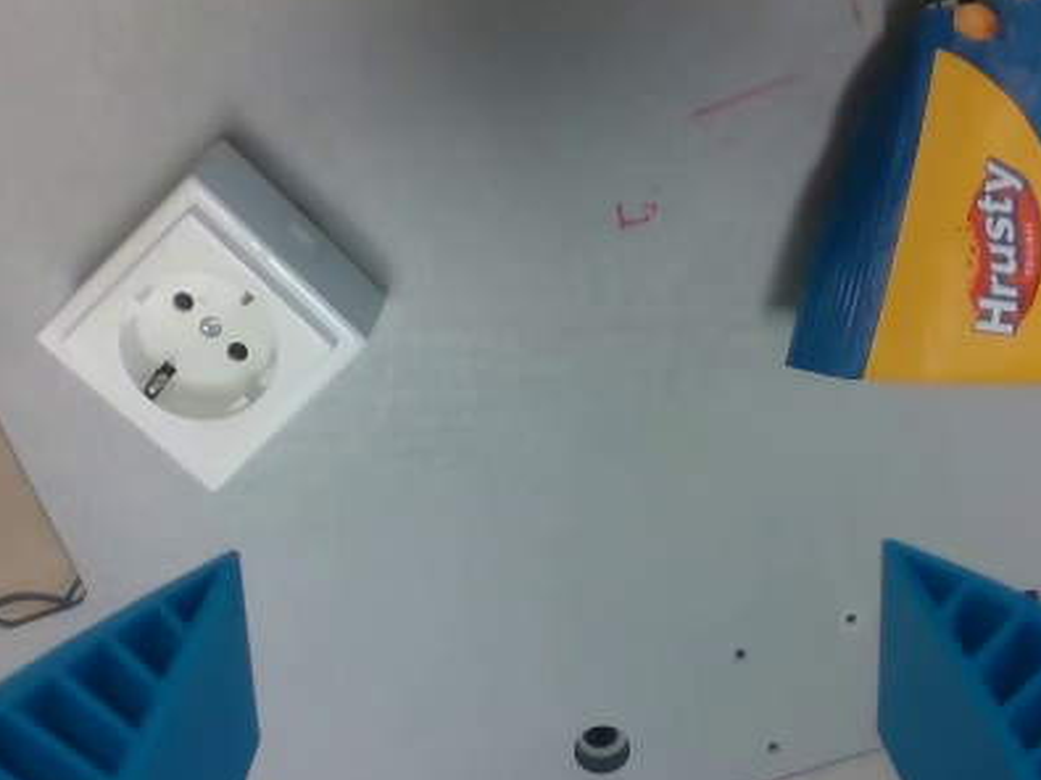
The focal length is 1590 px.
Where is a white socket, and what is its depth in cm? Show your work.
Pixel: (227, 309)
Edges: (129, 417), (309, 225)
Span in pixels = √((309 − 129)² + (417 − 225)²) = 263 px
True span ≈ 5.6 cm
Distance = focal length × true span ÷ span in pixels = 1590 × 5.6 ÷ 263 = 33.9 cm
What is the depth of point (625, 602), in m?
0.387
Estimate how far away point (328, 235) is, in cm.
35.0
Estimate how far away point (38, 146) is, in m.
0.338
